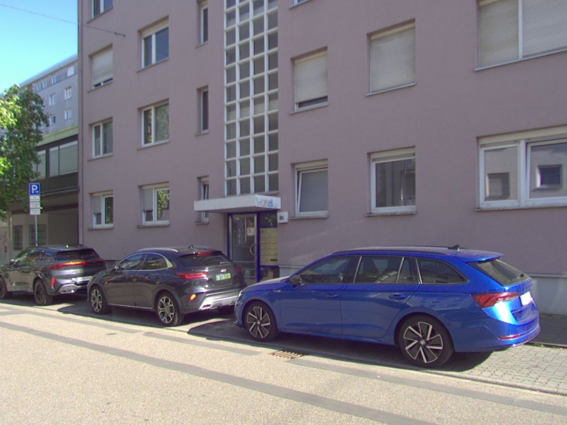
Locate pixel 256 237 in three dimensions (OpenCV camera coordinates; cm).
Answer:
(-90, 79, 1560)

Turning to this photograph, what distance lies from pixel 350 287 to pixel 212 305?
336 centimetres

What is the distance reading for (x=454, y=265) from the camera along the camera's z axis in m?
6.02

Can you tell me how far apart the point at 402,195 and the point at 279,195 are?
3.68m

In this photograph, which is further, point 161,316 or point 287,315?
point 161,316

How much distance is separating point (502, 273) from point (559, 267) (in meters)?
4.06

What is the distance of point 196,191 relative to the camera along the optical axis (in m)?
15.2

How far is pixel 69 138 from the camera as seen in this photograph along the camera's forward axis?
24.2 m

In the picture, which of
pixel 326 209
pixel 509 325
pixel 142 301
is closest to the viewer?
pixel 509 325

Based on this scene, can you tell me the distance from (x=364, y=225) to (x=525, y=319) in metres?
5.76

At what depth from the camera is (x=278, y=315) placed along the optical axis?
738cm

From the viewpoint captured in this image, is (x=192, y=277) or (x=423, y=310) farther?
(x=192, y=277)

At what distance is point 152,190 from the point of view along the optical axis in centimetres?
1683

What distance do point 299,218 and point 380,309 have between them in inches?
251

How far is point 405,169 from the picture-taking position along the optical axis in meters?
14.5

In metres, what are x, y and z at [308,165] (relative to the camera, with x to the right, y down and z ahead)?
(0.64, -1.20, 12.80)

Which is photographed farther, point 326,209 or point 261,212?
point 261,212

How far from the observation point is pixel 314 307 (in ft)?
23.0

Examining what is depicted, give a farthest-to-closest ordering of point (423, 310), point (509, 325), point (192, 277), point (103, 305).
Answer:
point (103, 305), point (192, 277), point (423, 310), point (509, 325)

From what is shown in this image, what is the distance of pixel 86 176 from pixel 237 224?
807 cm

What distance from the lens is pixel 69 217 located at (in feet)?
93.3

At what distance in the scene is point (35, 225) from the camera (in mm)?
27266

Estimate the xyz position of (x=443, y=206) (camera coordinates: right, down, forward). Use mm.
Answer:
(3341, -107, 10435)
